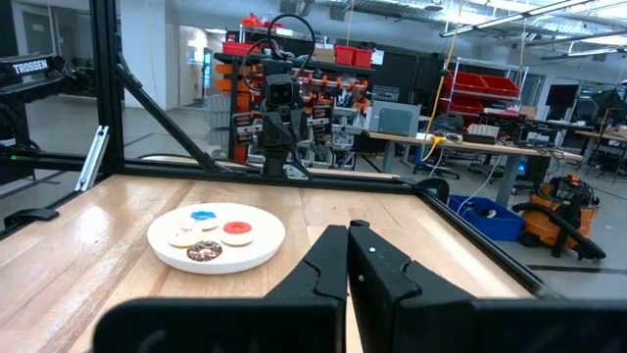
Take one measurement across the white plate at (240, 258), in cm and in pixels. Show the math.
Actual span ≈ 18.6 cm
Edge pixels: (148, 238), (283, 238)
Apparent span = 283 - 148 = 135 px
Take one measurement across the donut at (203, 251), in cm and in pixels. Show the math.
Actual span ≈ 4.4 cm
Edge pixels: (186, 251), (221, 251)
Apparent span = 221 - 186 = 35 px
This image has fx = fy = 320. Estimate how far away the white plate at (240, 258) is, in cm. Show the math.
Depth = focal length · actual span / apparent span = 320 · 18.6 / 135 = 44.1 cm
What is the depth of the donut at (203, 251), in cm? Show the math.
Depth = focal length · actual span / apparent span = 320 · 4.4 / 35 = 40.2 cm
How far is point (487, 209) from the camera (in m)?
2.600
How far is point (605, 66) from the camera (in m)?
4.546
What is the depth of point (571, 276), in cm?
211.1
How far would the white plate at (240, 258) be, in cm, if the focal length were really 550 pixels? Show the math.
Depth = focal length · actual span / apparent span = 550 · 18.6 / 135 = 75.8 cm
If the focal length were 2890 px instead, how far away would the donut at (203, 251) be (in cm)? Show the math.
Depth = focal length · actual span / apparent span = 2890 · 4.4 / 35 = 363.3 cm
